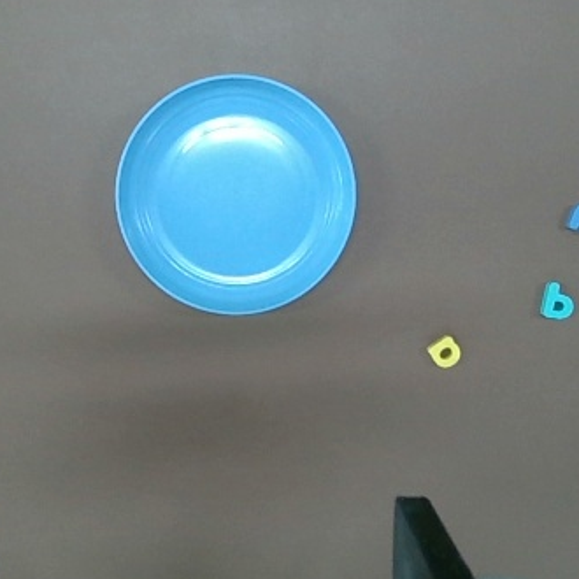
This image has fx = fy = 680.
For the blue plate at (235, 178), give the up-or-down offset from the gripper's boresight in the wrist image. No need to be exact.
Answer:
Nudge it 9 cm up.
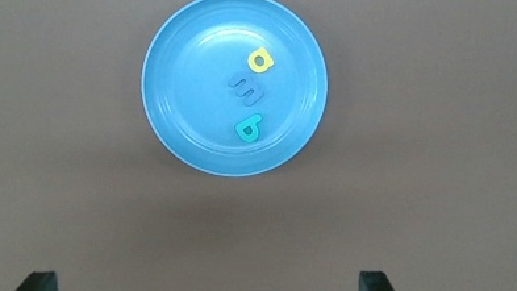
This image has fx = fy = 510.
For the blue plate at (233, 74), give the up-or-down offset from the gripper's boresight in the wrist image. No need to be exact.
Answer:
Nudge it 4 cm up.
